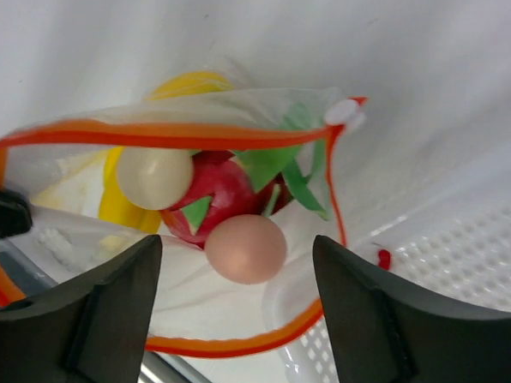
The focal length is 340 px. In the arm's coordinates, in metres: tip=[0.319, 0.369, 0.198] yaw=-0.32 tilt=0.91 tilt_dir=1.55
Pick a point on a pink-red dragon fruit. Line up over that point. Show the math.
Pink-red dragon fruit: at (219, 192)
Going straight down, the gripper lands at: (275, 228)
Error right in the picture ≈ -0.035 m
Error up in the picture ≈ 0.023 m
Picture right, in the arm's axes = (cos(yaw), sin(yaw)) = (cos(-0.32), sin(-0.32)) = (0.949, -0.315)
Picture up, in the arm's axes = (-sin(yaw), cos(yaw)) = (0.315, 0.949)
Move = error right * picture right + error up * picture up = -0.035 * (0.949, -0.315) + 0.023 * (0.315, 0.949) = (-0.026, 0.033) m
New position = tip + move = (0.319, 0.369) + (-0.026, 0.033) = (0.293, 0.402) m
Length of the move = sqrt((-0.026)^2 + 0.033^2) = 0.042 m
Lined up before moving (within 0.02 m)? 0.042 >= 0.02, so no
